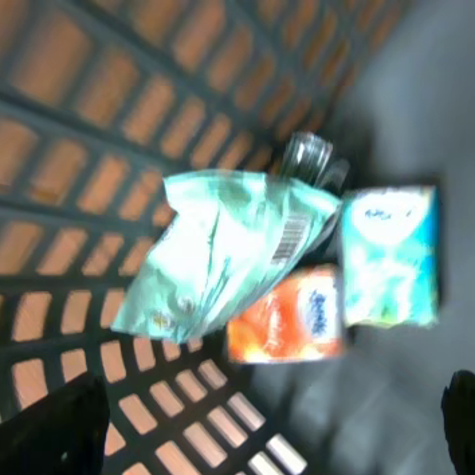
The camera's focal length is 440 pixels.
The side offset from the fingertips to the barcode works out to 0.4 inches right.
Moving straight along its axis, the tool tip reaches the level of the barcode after 4.5 inches.
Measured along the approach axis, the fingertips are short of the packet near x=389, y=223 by 5.9 inches.
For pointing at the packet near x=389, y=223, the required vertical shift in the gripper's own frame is down.
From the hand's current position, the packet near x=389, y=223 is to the right.
